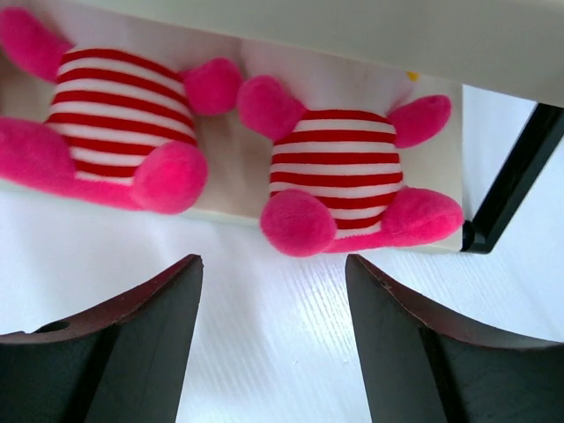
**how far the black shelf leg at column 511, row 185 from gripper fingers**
I estimate 20.3 cm.

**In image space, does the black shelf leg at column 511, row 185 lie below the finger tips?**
No.

